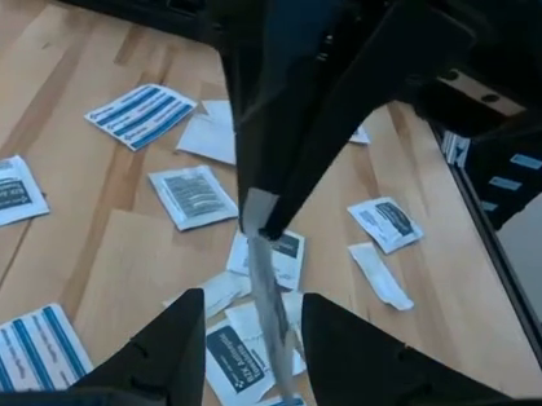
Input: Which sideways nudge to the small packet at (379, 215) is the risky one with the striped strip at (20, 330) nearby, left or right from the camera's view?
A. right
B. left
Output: B. left
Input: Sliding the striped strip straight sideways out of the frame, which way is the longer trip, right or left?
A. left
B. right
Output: B. right
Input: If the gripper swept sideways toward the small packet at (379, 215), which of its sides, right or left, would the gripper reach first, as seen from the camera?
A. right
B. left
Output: B. left
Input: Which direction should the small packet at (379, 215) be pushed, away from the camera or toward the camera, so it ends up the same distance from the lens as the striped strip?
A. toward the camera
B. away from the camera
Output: A. toward the camera
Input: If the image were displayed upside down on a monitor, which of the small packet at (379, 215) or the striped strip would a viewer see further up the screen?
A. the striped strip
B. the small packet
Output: A. the striped strip
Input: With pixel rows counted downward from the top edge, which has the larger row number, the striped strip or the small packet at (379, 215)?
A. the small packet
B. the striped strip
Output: B. the striped strip
